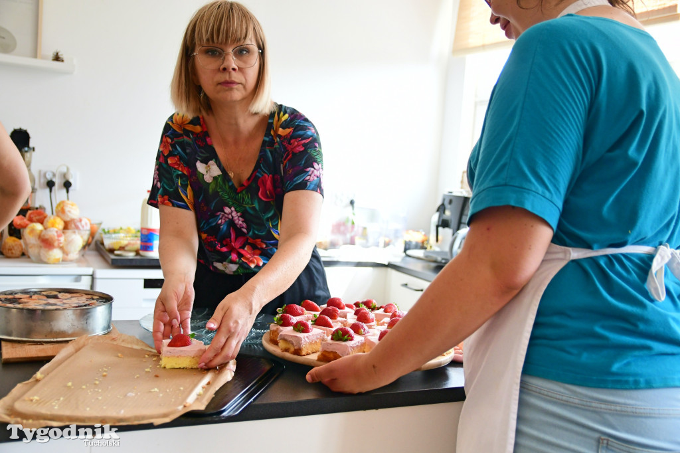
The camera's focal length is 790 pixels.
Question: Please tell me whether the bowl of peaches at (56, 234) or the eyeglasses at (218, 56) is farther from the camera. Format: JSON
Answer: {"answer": "bowl of peaches"}

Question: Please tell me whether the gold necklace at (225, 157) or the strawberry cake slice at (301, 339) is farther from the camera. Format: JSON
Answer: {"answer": "gold necklace"}

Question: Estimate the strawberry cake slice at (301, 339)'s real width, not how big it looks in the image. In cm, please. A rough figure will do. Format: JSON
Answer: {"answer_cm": 6}

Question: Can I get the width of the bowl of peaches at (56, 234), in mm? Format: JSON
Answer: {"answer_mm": 242}

